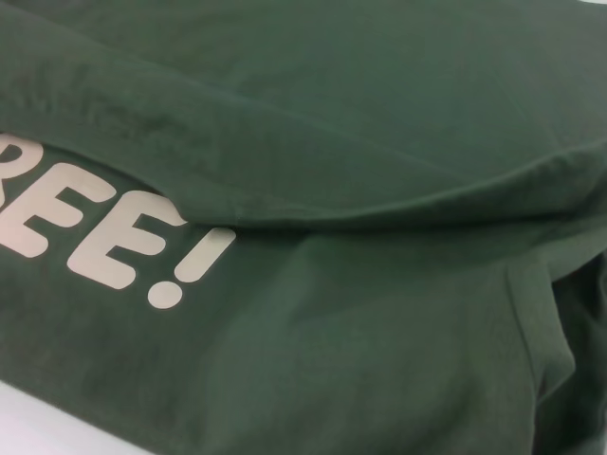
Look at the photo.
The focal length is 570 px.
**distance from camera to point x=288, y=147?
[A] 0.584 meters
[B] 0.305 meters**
B

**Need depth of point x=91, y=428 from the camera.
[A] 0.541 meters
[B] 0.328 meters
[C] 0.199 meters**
C

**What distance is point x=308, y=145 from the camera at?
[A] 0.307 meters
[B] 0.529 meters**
A

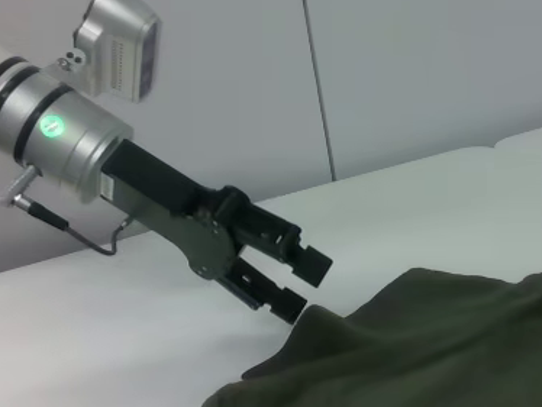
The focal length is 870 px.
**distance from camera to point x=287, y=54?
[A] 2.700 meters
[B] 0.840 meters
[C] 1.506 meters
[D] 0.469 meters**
B

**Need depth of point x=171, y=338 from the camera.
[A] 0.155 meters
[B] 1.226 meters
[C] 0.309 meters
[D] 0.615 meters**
D

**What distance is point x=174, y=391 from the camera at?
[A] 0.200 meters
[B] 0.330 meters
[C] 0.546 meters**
C

